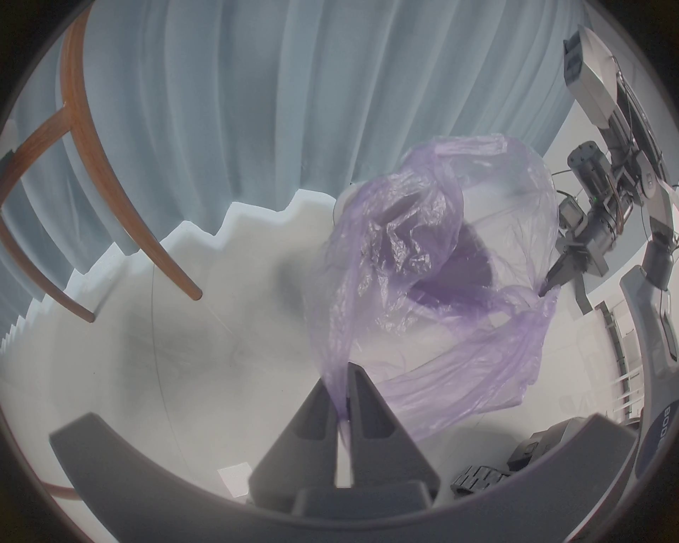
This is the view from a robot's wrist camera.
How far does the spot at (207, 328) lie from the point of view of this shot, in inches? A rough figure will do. Roughly 12 inches.
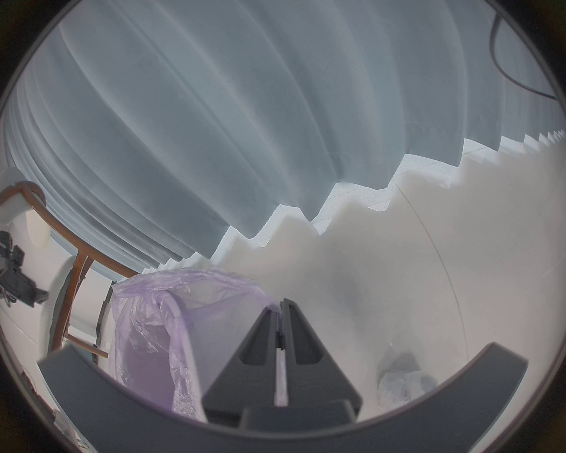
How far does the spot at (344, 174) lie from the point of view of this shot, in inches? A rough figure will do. Roughly 13 inches.
